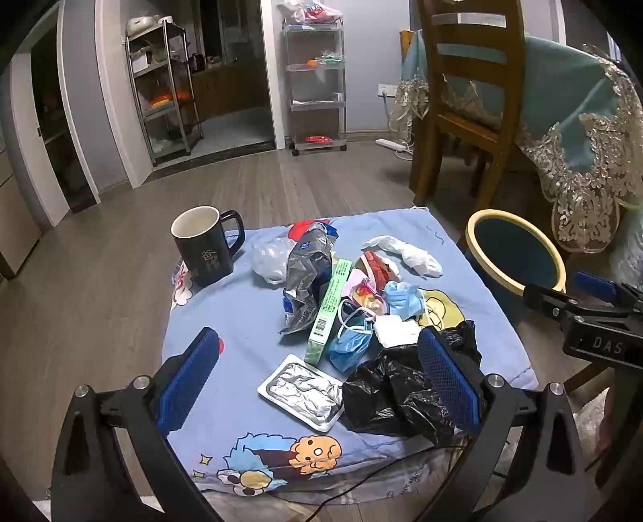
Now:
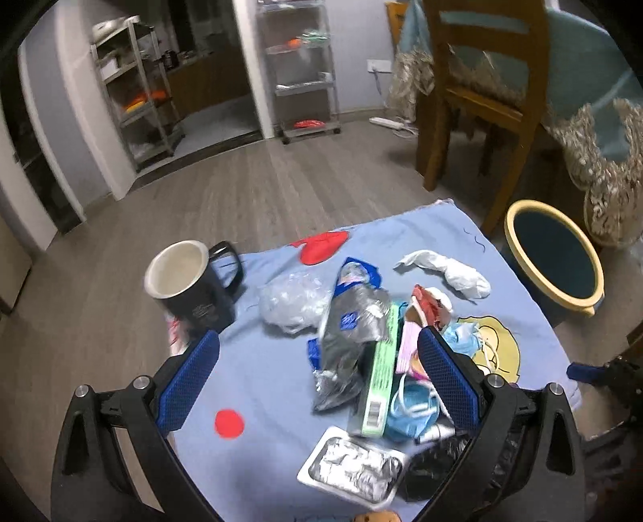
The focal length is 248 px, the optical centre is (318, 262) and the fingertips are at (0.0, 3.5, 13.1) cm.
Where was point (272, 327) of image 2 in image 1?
[259, 278]
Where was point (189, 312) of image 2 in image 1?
[198, 255]
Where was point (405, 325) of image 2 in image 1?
[353, 271]
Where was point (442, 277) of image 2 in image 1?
[400, 258]
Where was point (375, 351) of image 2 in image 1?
[328, 288]
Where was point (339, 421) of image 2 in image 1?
[299, 351]
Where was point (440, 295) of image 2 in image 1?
[389, 262]
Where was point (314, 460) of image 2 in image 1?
[273, 379]
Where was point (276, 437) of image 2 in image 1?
[246, 358]
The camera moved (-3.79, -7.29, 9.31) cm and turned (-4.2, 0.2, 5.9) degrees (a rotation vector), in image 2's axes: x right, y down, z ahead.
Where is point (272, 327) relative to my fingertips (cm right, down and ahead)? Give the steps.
Same point in image 1: (259, 278)
Lens distortion: small
Corrected for the turn = (259, 278) rotated by (4.2, -0.2, -5.9) degrees = (259, 266)
Parallax in y = 266 - 327 = -61 px
Pixels from centre = 266 - 262 = 4 px
Depth = (focal length * move down - pixels from centre * move ahead) / parallax = (248 * (-7.29) - 4 * 9.31) / (-61) = (-1807.92 - 37.24) / (-61) = -1845.16 / (-61) = 30.2 cm
Right of the camera ~ -5.9 cm
Down from the camera ~ 8.2 cm
From the fingertips = (right, down, depth) - fingertips = (-5.9, 8.2, 30.2) - (0.0, 3.5, 13.1) = (-5.9, 4.7, 17.1) cm
Between the fingers? no
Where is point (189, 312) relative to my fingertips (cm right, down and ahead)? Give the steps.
Same point in image 1: (198, 255)
Lens distortion: too large to triangulate
Depth by eye ~ 24.2 cm
Right of the camera ~ -14.2 cm
Down from the camera ~ 5.5 cm
From the fingertips = (right, down, depth) - fingertips = (-14.2, 5.5, 24.2) - (0.0, 3.5, 13.1) = (-14.2, 2.0, 11.1) cm
Between the fingers? no
